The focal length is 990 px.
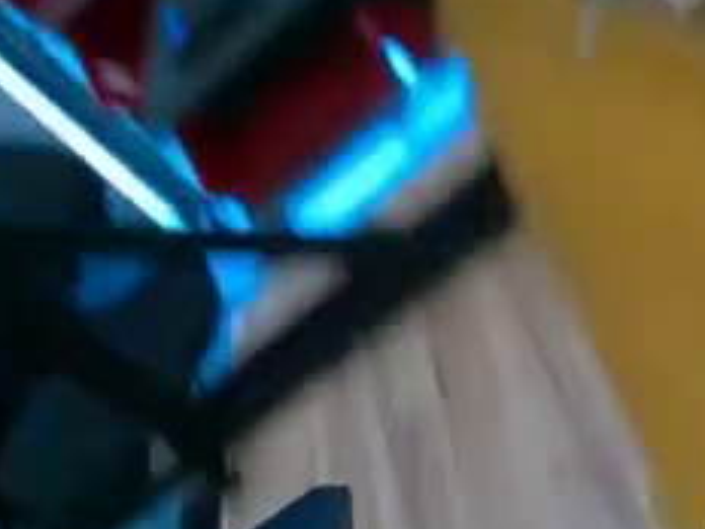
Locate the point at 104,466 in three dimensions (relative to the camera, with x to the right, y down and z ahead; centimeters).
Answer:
(-20.0, 16.6, 81.8)

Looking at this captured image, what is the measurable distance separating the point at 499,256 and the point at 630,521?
264 mm

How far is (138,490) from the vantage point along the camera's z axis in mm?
763

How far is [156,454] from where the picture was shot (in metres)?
0.746

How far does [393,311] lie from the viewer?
69.4 cm

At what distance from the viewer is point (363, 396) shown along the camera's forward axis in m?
0.659

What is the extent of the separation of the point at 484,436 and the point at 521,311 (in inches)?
3.60

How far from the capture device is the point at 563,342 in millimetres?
546

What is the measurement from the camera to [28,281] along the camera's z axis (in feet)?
2.121

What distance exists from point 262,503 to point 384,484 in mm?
121

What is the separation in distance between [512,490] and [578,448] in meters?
0.042

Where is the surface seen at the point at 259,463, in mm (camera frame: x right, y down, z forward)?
(-64, 141, 700)

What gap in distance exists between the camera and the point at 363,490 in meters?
0.587

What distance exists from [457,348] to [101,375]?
243 mm

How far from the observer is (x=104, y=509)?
30.88 inches

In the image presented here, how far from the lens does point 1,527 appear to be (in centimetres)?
84.6

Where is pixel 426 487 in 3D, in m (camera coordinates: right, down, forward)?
(0.042, 0.125, 0.545)
